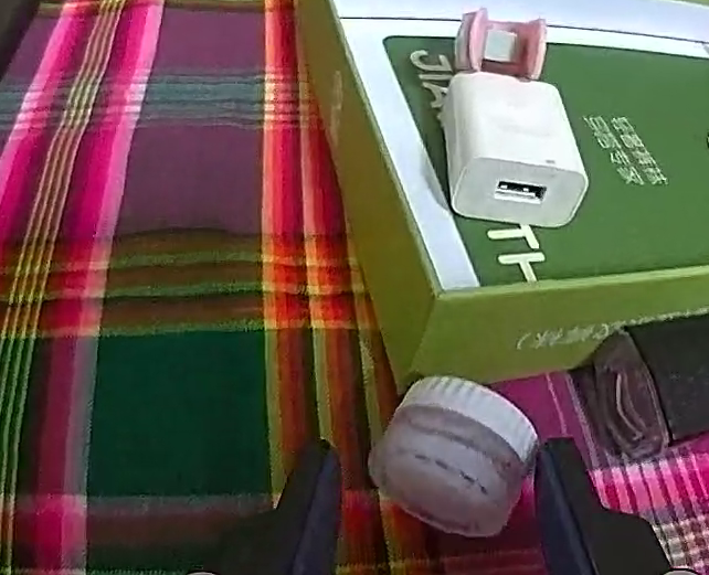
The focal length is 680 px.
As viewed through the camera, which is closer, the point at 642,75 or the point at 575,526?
the point at 575,526

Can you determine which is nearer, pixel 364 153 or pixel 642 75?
pixel 364 153

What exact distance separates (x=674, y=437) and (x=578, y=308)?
0.03 m

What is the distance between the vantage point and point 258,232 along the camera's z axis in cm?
16.2

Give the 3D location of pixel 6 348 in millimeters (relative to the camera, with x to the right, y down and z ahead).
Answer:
(-77, 13, 135)

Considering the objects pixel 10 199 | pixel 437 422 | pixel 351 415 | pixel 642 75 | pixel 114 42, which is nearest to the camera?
pixel 437 422

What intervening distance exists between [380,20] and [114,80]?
92 millimetres

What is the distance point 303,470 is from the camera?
0.10 metres

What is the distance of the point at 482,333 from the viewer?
0.12 meters

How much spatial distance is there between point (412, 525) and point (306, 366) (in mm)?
40

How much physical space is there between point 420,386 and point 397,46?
0.446ft

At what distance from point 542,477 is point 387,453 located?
2.7cm

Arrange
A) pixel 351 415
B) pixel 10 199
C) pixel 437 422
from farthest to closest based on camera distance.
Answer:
pixel 10 199
pixel 351 415
pixel 437 422

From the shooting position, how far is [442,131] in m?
0.19

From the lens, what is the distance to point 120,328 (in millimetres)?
142

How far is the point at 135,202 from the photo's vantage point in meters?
0.16

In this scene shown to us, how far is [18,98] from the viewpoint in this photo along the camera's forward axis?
182 mm

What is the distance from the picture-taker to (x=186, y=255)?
15.5cm

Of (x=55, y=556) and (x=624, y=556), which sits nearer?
(x=624, y=556)

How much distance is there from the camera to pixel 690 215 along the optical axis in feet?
0.60

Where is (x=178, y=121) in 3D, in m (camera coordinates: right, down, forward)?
(-0.050, -0.045, 0.181)

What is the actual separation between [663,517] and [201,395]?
0.330 feet

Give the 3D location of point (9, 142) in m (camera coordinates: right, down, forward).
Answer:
(-0.098, -0.040, 0.171)
